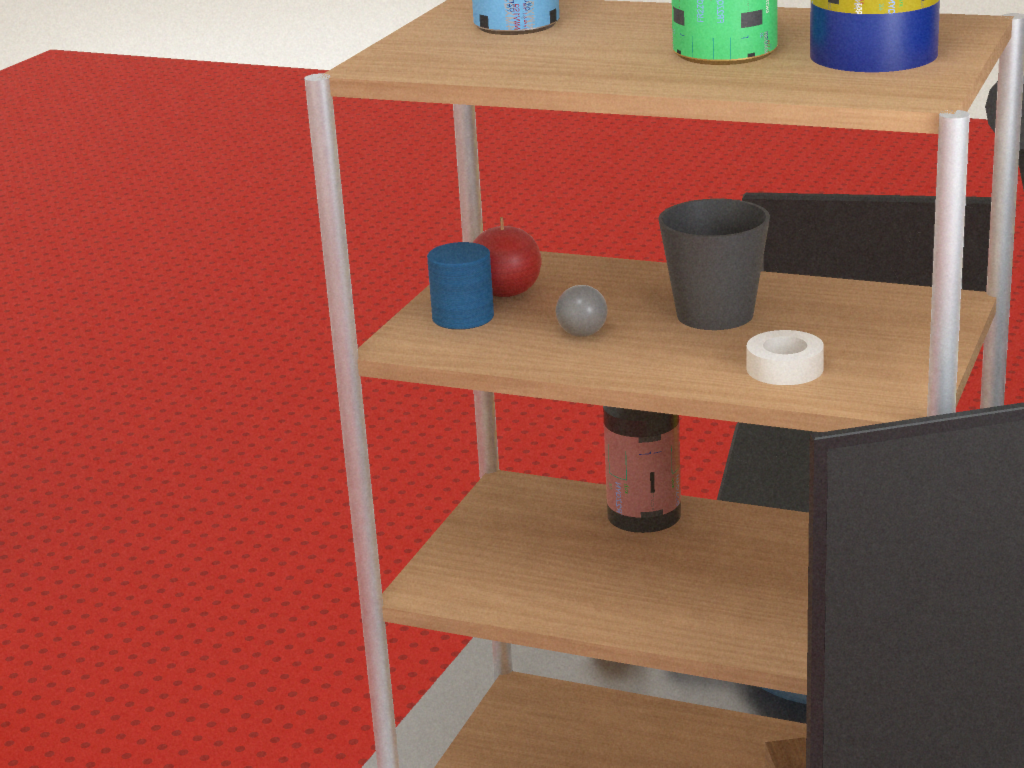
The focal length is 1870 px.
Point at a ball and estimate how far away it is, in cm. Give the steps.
Position in the image: (581, 310)
Edge pixels: (582, 285), (582, 336)
Span in pixels = 336 - 285 = 51 px
Physical span ~ 3.9 cm
Distance = focal length * physical span / span in pixels = 1870 * 3.9 / 51 = 143.0 cm
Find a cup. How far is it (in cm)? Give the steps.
Position in the image: (714, 263)
Edge pixels: (667, 264), (761, 264)
Span in pixels = 761 - 667 = 94 px
Physical span ~ 7.1 cm
Distance = focal length * physical span / span in pixels = 1870 * 7.1 / 94 = 141.2 cm
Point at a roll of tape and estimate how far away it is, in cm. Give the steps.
Position in the image: (785, 357)
Edge pixels: (747, 357), (823, 357)
Span in pixels = 823 - 747 = 76 px
Physical span ~ 5.4 cm
Distance = focal length * physical span / span in pixels = 1870 * 5.4 / 76 = 132.9 cm
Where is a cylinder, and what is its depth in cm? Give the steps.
Position in the image: (460, 285)
Edge pixels: (457, 242), (464, 328)
Span in pixels = sqrt((464 - 457)**2 + (328 - 242)**2) = 86 px
Physical span ~ 6.9 cm
Distance = focal length * physical span / span in pixels = 1870 * 6.9 / 86 = 150.0 cm
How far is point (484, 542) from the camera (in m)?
1.608
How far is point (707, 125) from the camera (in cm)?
611.7
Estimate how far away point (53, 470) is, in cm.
412.0
